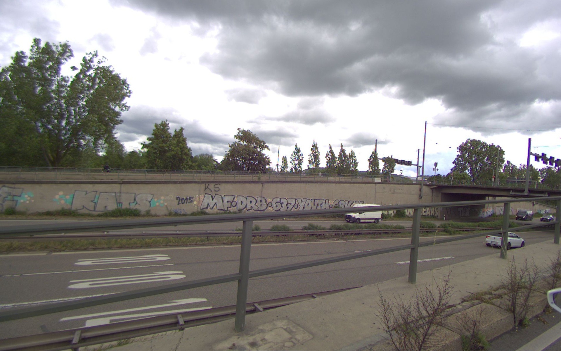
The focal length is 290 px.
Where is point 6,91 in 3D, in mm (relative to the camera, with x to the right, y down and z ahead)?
(-27573, -8253, 28707)

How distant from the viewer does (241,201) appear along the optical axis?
3603cm

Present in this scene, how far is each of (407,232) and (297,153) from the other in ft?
116

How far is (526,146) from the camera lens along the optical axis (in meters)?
46.6

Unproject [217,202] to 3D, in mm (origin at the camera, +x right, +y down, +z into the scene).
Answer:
(-7802, 2869, 34531)

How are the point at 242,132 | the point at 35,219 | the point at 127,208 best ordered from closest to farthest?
the point at 35,219 < the point at 127,208 < the point at 242,132

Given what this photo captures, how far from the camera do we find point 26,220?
2196 cm

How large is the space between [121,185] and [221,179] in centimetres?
1055

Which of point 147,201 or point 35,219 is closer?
point 35,219

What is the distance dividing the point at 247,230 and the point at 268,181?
1772cm

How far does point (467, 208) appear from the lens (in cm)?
6715

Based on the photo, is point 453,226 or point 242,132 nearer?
point 453,226

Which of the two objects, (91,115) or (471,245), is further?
(91,115)

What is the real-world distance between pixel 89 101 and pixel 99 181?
15.3 metres

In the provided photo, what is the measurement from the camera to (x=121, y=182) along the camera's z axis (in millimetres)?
29306

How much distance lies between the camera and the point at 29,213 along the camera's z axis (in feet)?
80.9

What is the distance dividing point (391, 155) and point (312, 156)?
2349cm

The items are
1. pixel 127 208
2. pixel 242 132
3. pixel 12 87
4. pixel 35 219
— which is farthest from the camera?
pixel 242 132

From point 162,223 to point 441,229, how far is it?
29.9 metres

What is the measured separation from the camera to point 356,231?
26.7 metres

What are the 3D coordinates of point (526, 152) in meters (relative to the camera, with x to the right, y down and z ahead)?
(39.42, -3.88, 46.52)

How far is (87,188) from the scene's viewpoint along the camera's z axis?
27.9 meters

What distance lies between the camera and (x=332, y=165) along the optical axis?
5824 cm
